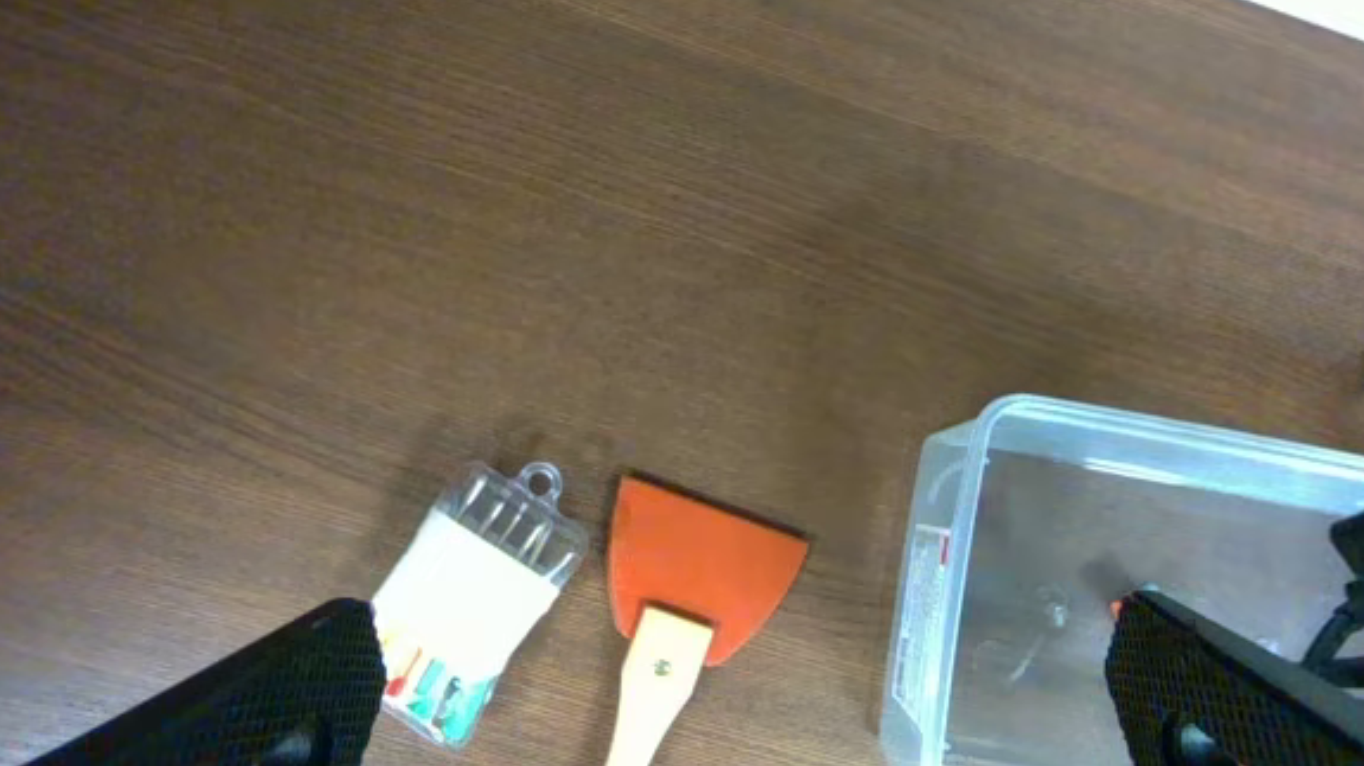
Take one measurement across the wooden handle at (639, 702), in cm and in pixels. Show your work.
True span ≈ 2.7 cm
Endpoints: (620, 695), (675, 715)
Apparent span = √((675 − 620)² + (715 − 695)²) = 59 px
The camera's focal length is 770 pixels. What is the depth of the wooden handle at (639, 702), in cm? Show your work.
Depth = focal length × true span / apparent span = 770 × 2.7 / 59 = 35.2 cm
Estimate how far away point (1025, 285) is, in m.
0.42
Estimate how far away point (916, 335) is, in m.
0.41
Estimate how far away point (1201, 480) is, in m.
0.41
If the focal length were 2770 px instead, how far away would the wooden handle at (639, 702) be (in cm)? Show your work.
Depth = focal length × true span / apparent span = 2770 × 2.7 / 59 = 126.8 cm
